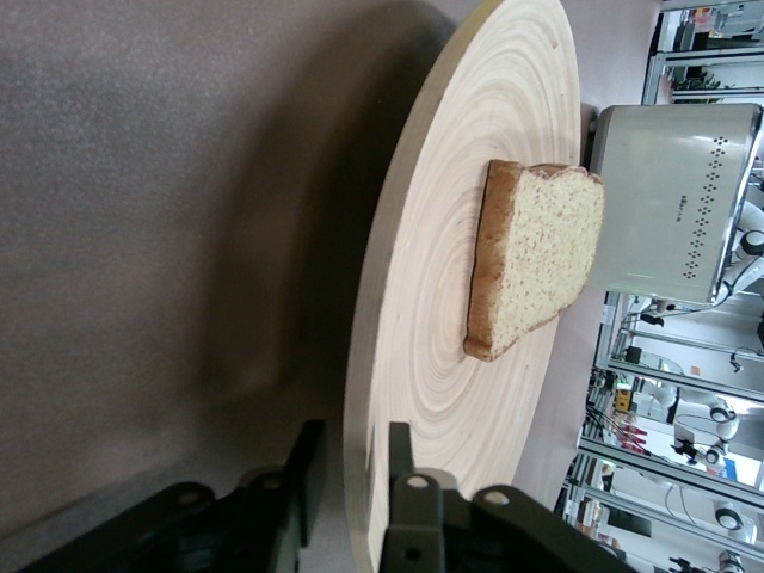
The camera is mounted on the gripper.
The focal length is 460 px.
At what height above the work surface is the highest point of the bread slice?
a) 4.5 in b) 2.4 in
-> b)
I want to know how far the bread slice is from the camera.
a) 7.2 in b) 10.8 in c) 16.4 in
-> b)
